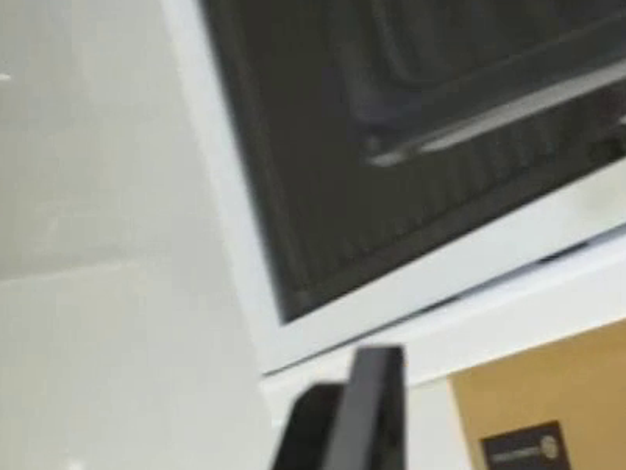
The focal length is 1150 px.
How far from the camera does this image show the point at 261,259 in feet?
1.475

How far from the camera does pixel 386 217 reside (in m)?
0.372

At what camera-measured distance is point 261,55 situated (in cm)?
43.0

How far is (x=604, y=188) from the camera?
27.9 centimetres

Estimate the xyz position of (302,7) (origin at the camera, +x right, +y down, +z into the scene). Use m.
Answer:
(-0.003, -0.078, 0.400)

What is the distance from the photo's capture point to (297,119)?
0.414m

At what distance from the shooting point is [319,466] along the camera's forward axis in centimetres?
12.8

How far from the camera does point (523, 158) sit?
1.011ft

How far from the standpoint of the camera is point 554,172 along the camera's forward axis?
296 millimetres

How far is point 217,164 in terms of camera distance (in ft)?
1.546
